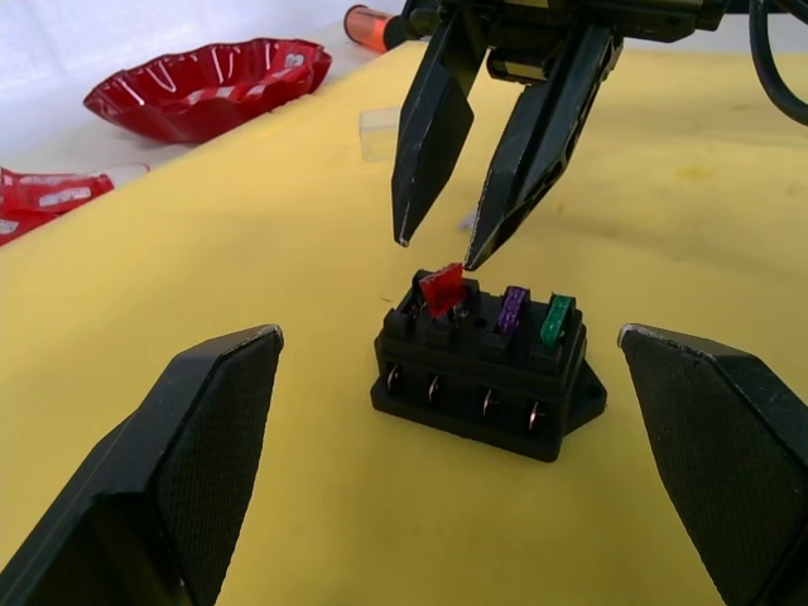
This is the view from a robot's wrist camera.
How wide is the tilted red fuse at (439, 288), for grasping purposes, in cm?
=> 1.5 cm.
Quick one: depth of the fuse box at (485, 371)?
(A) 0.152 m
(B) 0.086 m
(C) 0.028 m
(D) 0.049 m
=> (A) 0.152 m
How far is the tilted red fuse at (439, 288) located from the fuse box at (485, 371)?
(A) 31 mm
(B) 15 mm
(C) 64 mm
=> (A) 31 mm
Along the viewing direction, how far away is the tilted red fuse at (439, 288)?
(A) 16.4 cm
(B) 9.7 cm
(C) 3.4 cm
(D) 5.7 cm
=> (A) 16.4 cm
